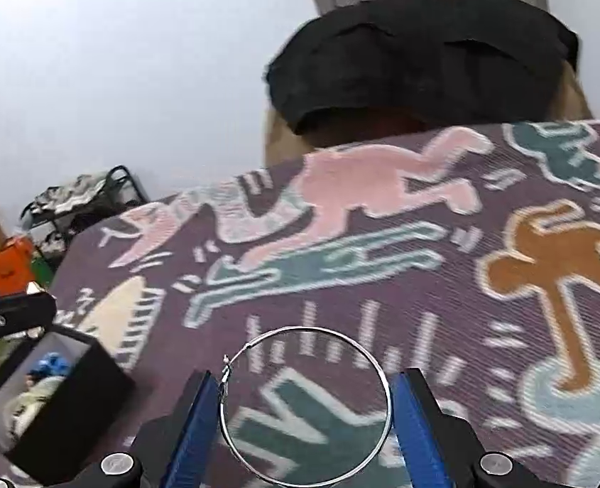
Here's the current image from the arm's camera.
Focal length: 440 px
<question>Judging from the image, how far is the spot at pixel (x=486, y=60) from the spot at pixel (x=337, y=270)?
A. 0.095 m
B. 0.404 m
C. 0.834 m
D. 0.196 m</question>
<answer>B</answer>
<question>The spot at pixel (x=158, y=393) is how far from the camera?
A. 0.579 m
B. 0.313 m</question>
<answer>B</answer>
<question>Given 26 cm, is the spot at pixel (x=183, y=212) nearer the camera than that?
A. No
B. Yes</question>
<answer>A</answer>
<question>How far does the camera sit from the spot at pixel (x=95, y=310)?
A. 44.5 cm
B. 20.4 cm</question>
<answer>A</answer>
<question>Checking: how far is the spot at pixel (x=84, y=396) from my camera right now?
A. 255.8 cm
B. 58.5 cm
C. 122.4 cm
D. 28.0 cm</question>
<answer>D</answer>
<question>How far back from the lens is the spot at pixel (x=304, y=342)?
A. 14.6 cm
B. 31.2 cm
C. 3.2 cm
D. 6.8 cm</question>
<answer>B</answer>
